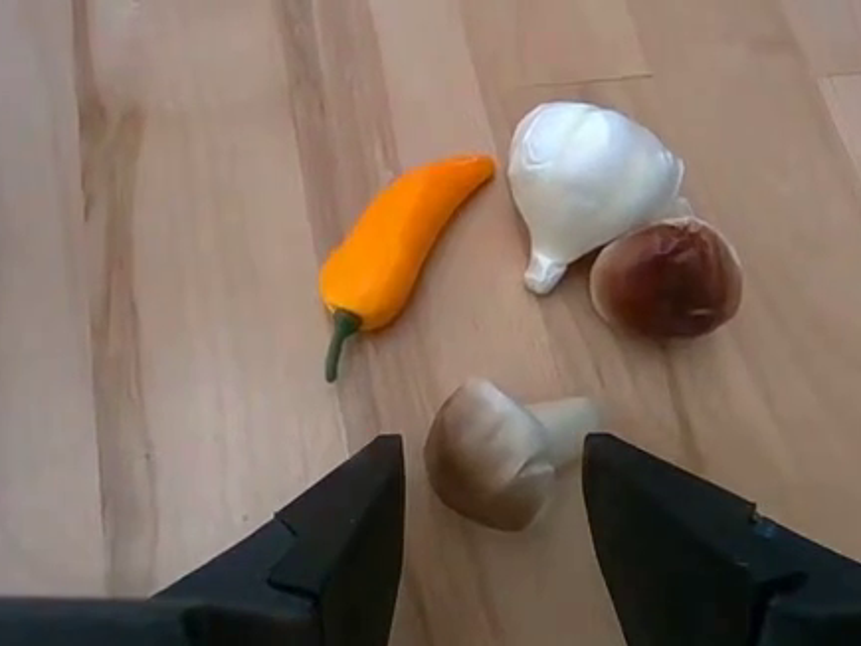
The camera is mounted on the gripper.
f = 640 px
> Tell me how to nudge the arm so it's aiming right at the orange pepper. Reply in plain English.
2.3 cm left and 2.9 cm up, then it's aligned.
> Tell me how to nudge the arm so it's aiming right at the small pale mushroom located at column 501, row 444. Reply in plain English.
0.1 cm right and 0.6 cm up, then it's aligned.
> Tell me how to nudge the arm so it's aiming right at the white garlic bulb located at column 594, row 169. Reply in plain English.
2.0 cm right and 4.9 cm up, then it's aligned.
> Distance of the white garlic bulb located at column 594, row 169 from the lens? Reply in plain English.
Roughly 11.9 cm from the viewpoint.
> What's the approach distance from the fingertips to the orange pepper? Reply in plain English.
The orange pepper is 2.9 cm ahead.
